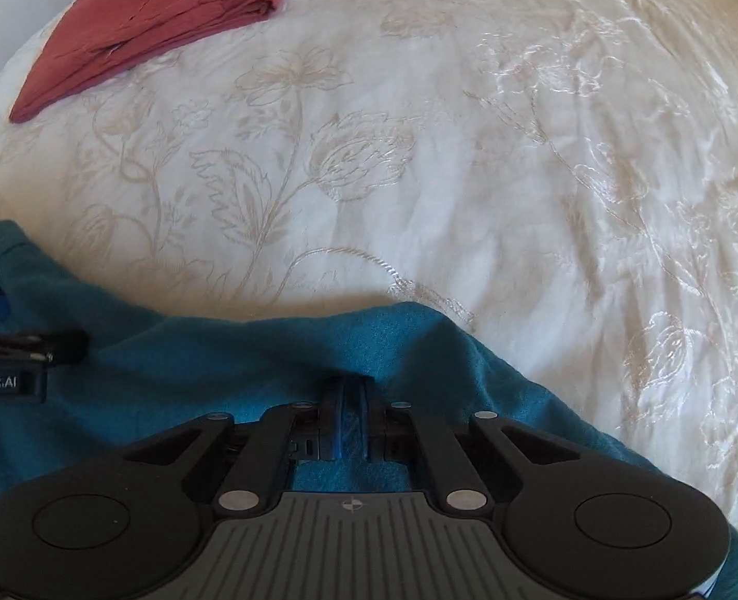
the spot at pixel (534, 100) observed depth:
8.5 in
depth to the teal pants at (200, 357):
5.5 in
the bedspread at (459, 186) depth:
7.8 in
